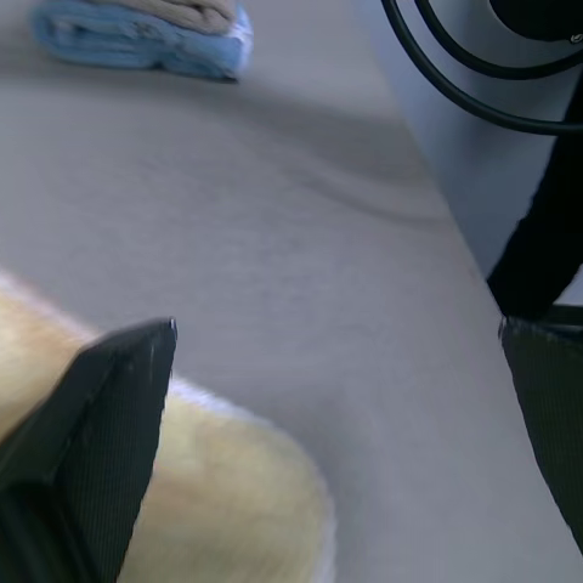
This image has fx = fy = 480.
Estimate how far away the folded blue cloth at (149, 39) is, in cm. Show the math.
Real size ≈ 16.3 cm
Endpoints: (35, 34), (252, 44)
Size in the image = √((252 − 35)² + (44 − 34)²) = 217 px
Depth = focal length × real size / size in the image = 480 × 16.3 / 217 = 36.1 cm
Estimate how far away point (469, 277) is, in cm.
24.6
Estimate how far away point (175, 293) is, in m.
0.205
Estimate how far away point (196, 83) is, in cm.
37.1
